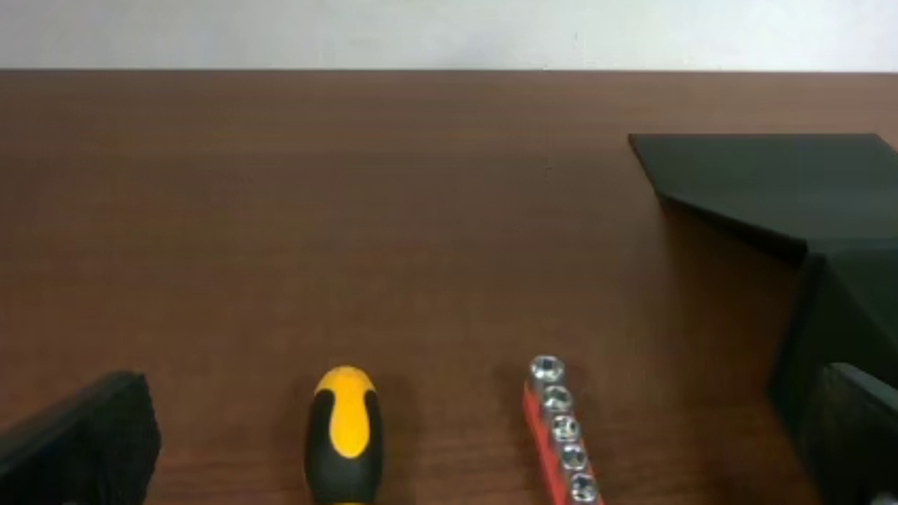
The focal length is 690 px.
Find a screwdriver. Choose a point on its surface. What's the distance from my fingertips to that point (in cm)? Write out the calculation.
Where the fingertips would meet: at (479, 404), depth: about 9.5 cm
Screwdriver: at (344, 442), depth: about 25.0 cm
Ahead = object depth - fingertip depth = 25.0 - 9.5 = 15.5 cm
Right of the fingertips: about -5.1 cm
Down from the fingertips: about 6.9 cm
Straight-line distance = sqrt(ahead^2 + right^2 + down^2) = sqrt(15.5^2 + (-5.1)^2 + 6.9^2) = 17.7 cm
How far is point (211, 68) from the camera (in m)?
0.600
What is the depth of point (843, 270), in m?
0.276
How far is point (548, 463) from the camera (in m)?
0.267
